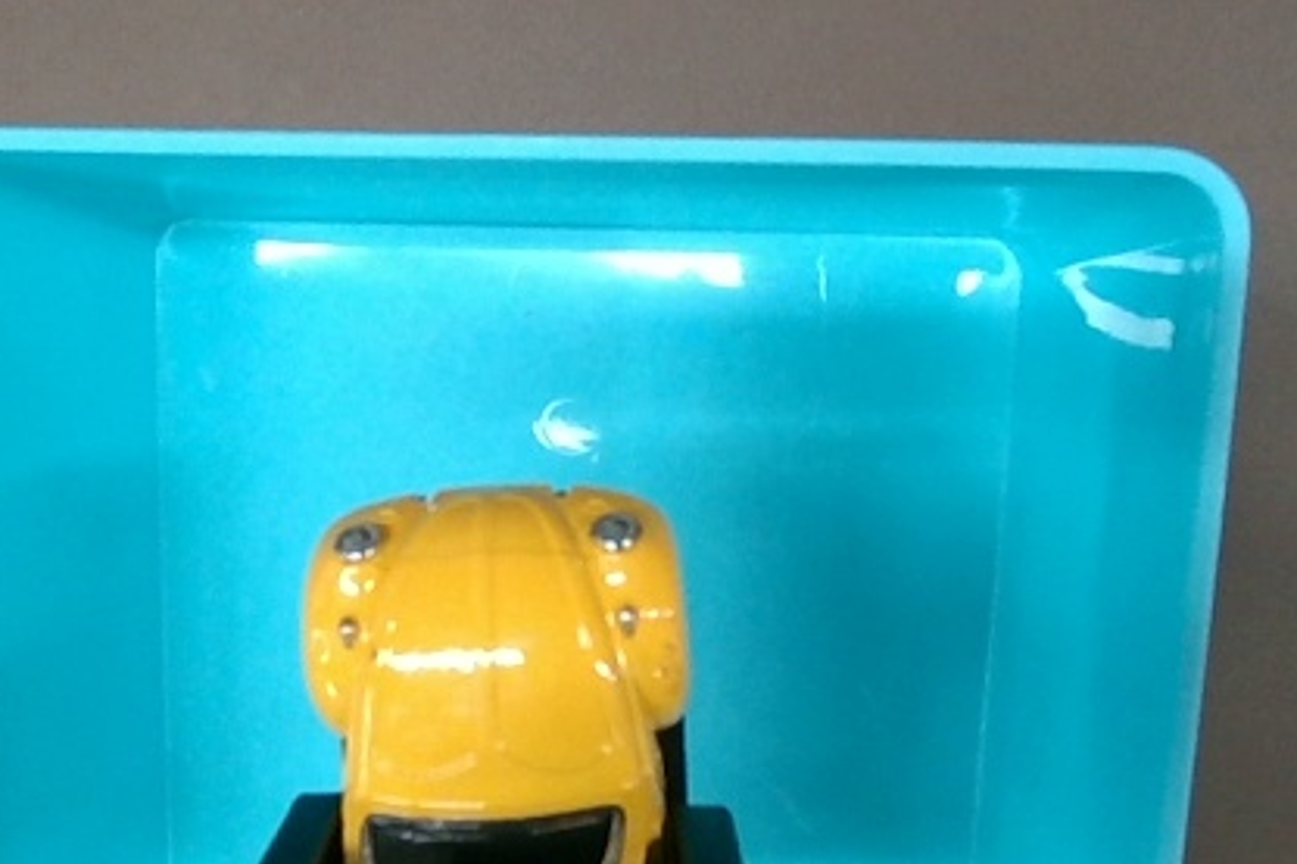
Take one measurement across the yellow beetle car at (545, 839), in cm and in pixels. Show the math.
True size ~ 3.7 cm
Opposite edges: (344, 839), (656, 839)
Size in pixels = 656 - 344 = 312 px
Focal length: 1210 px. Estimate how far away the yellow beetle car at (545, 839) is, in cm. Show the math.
Depth = focal length * true size / size in pixels = 1210 * 3.7 / 312 = 14.3 cm
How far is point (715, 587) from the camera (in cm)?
31.3
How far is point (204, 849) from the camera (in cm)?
33.9
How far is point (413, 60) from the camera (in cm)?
30.6
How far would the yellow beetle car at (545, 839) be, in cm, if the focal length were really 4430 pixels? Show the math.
Depth = focal length * true size / size in pixels = 4430 * 3.7 / 312 = 52.5 cm
